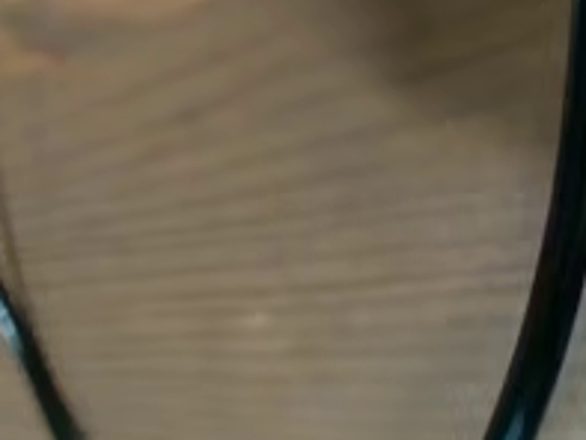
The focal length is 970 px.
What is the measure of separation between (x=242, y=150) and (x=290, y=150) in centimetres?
1.1

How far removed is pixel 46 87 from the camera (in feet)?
0.629

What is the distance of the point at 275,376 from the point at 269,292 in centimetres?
1.5

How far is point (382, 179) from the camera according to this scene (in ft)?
0.443

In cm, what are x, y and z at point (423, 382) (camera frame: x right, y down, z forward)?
(1.9, 2.3, 14.1)

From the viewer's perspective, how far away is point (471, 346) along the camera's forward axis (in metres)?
0.132

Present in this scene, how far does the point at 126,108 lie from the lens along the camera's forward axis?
0.175 meters

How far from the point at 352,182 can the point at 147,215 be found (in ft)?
0.172

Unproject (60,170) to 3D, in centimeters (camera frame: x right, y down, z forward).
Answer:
(-4.4, -1.0, 19.7)

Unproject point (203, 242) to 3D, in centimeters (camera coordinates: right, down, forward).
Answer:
(-1.4, 0.4, 16.9)

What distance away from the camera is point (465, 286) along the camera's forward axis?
0.130m

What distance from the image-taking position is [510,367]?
0.382 feet

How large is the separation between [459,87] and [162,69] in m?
0.061

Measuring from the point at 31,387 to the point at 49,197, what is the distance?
0.170ft

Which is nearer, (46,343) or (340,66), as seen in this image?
(340,66)

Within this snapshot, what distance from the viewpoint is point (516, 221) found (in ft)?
0.396

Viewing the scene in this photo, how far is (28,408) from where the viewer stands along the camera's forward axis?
0.774 feet

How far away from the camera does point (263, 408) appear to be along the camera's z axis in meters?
0.171
